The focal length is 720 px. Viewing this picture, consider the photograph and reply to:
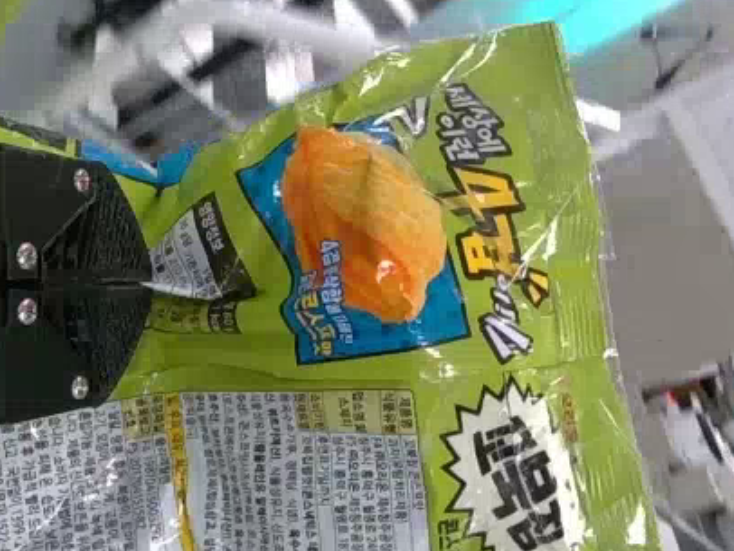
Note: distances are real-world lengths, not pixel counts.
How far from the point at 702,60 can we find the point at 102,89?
5.217 ft

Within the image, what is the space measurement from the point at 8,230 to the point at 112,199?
30mm

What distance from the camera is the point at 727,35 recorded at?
1.623 m

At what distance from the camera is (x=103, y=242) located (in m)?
0.151

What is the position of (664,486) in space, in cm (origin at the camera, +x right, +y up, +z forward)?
(275.7, -196.7, 648.5)

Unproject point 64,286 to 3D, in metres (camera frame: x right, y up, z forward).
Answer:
(-0.059, -0.002, 0.141)

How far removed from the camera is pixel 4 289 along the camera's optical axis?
128 mm

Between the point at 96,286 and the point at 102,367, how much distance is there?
17 millimetres

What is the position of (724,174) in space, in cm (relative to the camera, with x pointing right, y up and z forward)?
(22.7, 6.5, 44.4)

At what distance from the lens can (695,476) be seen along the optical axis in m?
6.789

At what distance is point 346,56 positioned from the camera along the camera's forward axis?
0.423 meters

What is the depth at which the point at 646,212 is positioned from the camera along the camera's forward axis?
1576 mm

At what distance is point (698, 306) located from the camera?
1.739m

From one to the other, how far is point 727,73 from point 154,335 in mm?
449

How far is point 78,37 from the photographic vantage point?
6.942ft

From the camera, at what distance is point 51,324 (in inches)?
5.40
